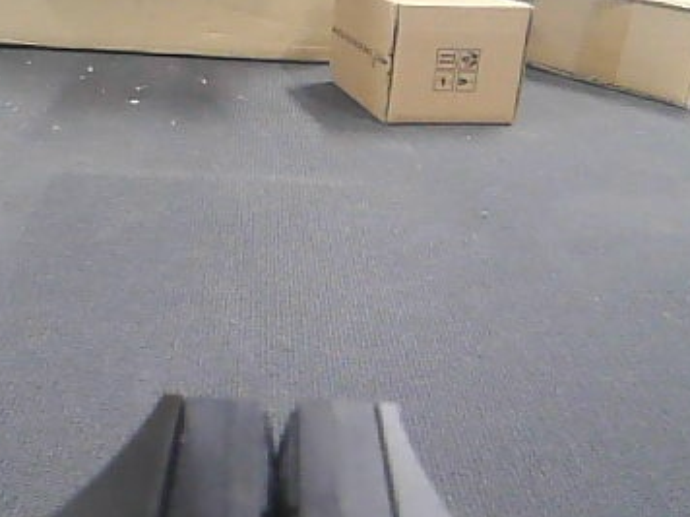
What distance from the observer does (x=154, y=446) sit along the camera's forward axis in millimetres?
105

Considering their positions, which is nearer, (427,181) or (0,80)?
(427,181)

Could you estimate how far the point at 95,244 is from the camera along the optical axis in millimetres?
507

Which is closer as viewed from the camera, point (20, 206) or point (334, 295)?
point (334, 295)

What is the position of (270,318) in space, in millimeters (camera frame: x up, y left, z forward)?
(-28, 35, 447)

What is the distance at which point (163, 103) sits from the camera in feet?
2.565

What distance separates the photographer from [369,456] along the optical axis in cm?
10.5

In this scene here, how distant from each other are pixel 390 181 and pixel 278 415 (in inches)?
11.96

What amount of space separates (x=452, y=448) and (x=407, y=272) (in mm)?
163

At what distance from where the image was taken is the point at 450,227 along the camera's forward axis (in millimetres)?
578

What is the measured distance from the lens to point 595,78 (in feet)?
3.179

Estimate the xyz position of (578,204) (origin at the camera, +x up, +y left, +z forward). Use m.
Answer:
(0.035, -0.151, 0.641)

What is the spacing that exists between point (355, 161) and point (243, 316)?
258 millimetres

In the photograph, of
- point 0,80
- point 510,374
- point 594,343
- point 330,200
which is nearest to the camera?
point 510,374

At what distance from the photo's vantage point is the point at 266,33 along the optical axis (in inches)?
37.37

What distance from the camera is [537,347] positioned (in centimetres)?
44.8

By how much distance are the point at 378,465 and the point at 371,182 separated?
0.544 m

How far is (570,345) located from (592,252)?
123mm

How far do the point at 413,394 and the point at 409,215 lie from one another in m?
0.212

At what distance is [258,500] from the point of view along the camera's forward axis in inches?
3.74

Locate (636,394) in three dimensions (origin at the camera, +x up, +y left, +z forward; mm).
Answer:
(-57, -121, 415)

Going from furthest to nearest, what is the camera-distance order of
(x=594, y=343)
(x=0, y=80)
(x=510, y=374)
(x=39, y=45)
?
(x=39, y=45)
(x=0, y=80)
(x=594, y=343)
(x=510, y=374)
